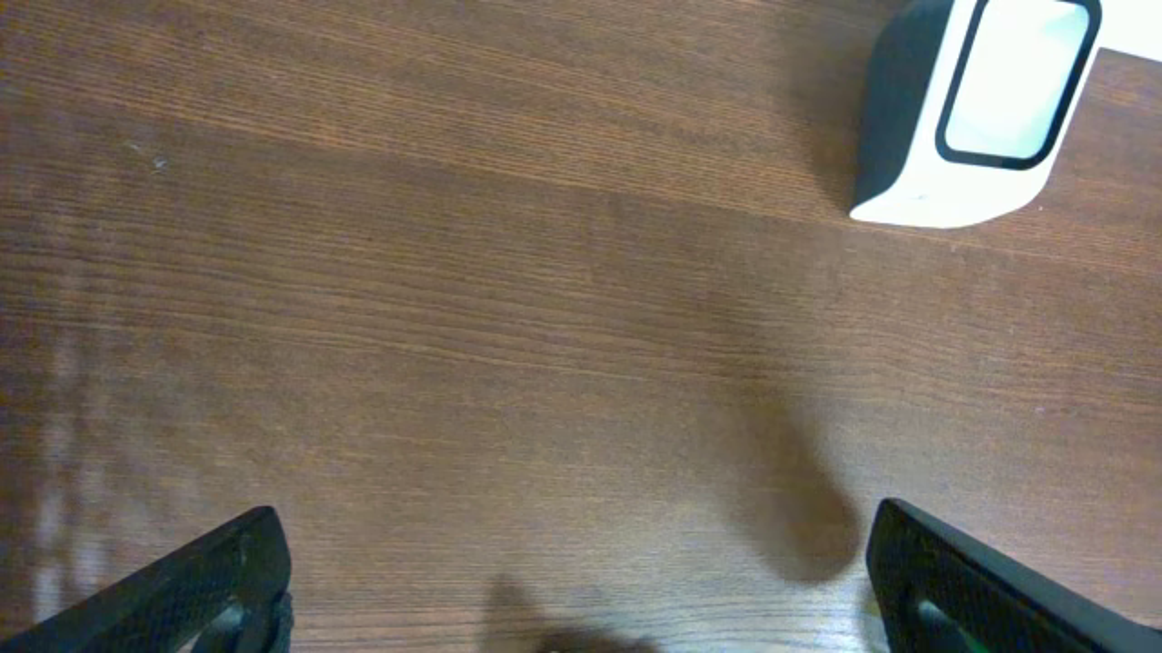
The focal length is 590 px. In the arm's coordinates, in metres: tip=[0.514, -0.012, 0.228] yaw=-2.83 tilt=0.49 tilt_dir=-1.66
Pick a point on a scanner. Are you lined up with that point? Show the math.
Scanner: pixel (981, 109)
Where the gripper would land: (494, 382)
Error right in the picture ≈ 0.236 m
Error up in the picture ≈ 0.143 m
Picture right, in the arm's axes = (cos(yaw), sin(yaw)) = (cos(-2.83), sin(-2.83)) = (-0.952, -0.307)
Picture up, in the arm's axes = (-sin(yaw), cos(yaw)) = (0.307, -0.952)
Move = error right × picture right + error up × picture up = 0.236 × (-0.952, -0.307) + 0.143 × (0.307, -0.952) = (-0.181, -0.209) m
Target = tip + move = (0.514, -0.012) + (-0.181, -0.209) = (0.333, -0.221) m
Length of the move = √((-0.181)² + (-0.209)²) = 0.276 m
Lined up (within 0.02 m)? 0.276 ≥ 0.02, so no
